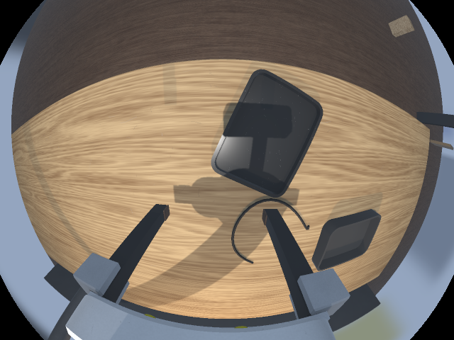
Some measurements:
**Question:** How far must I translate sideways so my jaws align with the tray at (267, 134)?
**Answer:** I'd say 6.9 cm to the right.

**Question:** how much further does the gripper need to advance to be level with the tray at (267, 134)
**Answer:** That'd be 7.4 cm.

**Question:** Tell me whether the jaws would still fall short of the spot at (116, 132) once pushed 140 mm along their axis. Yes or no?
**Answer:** no

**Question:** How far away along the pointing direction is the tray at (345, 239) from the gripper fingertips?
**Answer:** Around 7.6 cm to go.

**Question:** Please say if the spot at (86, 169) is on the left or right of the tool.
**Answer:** Easy: left.

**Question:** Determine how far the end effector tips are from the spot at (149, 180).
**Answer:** My estimate: 13.7 cm.

